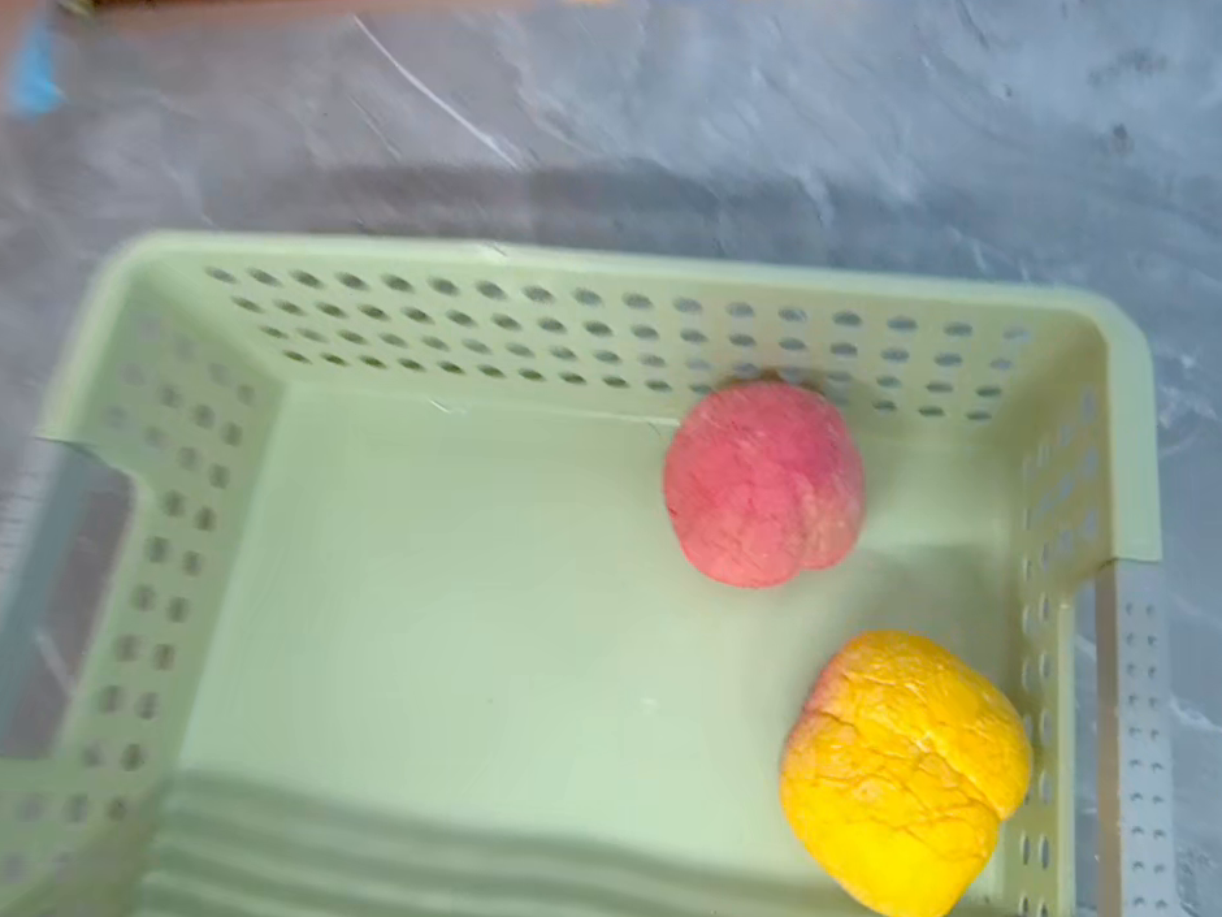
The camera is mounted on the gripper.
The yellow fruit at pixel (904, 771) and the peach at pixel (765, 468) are 8 centimetres apart.
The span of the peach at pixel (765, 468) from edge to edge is 6 centimetres.
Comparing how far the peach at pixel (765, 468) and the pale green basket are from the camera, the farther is the pale green basket.
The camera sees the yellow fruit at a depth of 22 centimetres.
